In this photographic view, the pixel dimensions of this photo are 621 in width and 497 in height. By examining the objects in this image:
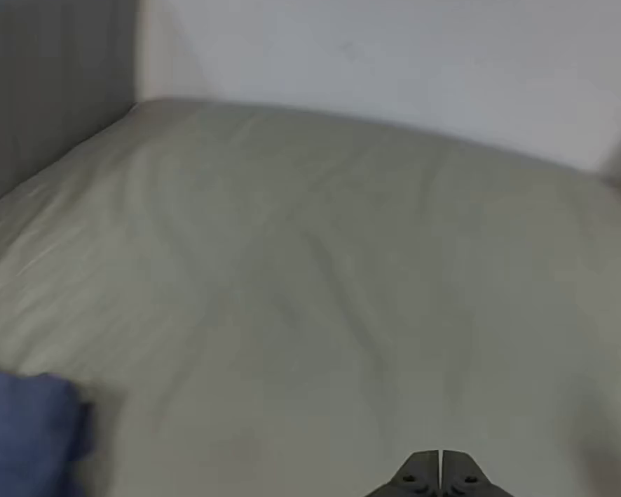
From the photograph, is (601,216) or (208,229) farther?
(601,216)

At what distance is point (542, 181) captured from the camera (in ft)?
2.676

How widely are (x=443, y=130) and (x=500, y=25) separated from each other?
326 mm

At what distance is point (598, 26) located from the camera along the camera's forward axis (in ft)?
2.457

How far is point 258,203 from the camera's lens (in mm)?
592

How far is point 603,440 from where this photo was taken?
0.926ft

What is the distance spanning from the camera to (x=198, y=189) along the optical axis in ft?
2.014

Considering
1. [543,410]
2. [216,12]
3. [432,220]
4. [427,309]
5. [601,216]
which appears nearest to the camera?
[543,410]

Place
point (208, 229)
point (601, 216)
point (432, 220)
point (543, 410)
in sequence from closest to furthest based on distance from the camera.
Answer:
point (543, 410) → point (208, 229) → point (432, 220) → point (601, 216)

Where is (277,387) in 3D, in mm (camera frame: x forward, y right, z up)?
(341, -33, -119)

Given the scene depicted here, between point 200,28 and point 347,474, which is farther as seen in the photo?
point 200,28

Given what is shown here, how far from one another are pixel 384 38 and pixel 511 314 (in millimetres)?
792

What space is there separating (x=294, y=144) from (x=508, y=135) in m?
0.616

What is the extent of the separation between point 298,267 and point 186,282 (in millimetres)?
132

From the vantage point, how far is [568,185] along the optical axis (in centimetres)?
82.7

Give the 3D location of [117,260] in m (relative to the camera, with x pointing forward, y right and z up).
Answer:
(0.470, -0.242, -0.010)

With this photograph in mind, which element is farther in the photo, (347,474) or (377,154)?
(377,154)

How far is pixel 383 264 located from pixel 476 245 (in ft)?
0.533

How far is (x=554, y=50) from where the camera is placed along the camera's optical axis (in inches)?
32.45

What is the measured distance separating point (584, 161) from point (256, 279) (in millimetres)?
1038

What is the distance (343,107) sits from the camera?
3.429ft

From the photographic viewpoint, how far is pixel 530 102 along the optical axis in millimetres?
920

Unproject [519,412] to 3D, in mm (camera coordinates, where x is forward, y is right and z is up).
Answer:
(317, 190, -157)
